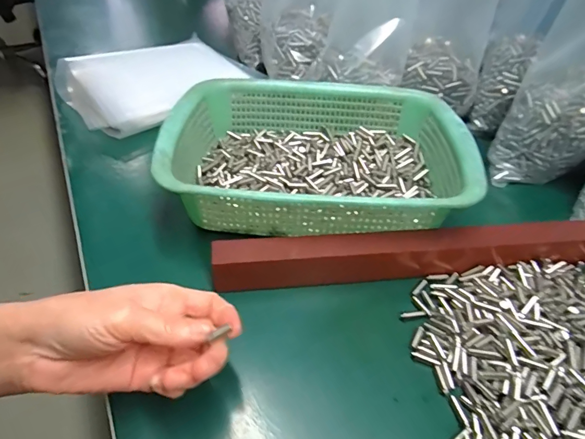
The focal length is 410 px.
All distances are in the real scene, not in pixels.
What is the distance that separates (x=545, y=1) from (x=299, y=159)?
1.076 feet

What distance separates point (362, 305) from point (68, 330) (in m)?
0.22

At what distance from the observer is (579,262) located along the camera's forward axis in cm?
38.6

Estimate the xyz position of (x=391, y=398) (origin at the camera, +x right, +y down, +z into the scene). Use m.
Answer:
(0.071, 0.127, 0.290)

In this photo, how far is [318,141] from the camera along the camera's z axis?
0.51 m

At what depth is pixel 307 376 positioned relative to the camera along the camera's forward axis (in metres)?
0.30

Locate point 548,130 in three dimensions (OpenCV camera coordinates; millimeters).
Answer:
(280, -97, 445)

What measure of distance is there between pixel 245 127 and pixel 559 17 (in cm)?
36.8

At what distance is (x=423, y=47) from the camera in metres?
0.55

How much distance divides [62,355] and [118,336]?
31 mm

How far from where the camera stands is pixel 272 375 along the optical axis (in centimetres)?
29.9

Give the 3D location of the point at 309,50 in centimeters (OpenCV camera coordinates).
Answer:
(2.5, -24.5, 58.9)

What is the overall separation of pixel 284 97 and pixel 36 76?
2.26 meters

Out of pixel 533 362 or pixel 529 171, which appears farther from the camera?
pixel 529 171

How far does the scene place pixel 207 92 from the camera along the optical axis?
47.6cm

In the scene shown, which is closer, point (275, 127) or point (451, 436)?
point (451, 436)

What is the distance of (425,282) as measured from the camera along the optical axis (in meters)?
0.36

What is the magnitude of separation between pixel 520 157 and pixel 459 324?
0.833 ft

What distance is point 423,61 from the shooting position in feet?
1.71

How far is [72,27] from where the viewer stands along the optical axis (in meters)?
0.81

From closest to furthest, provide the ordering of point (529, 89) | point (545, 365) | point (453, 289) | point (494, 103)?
point (545, 365) → point (453, 289) → point (529, 89) → point (494, 103)

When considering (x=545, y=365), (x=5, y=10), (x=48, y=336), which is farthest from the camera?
(x=5, y=10)

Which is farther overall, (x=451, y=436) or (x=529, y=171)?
(x=529, y=171)
